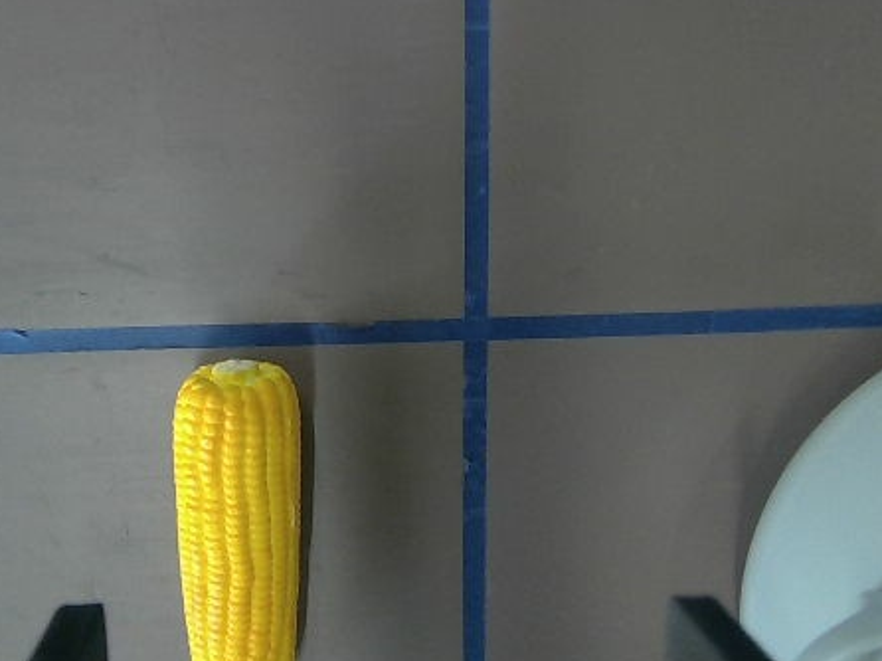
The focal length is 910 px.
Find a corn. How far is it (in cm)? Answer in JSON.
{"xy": [238, 404], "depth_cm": 34.0}
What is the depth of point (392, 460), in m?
0.392
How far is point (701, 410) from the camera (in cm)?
38.6
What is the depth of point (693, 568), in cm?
39.9
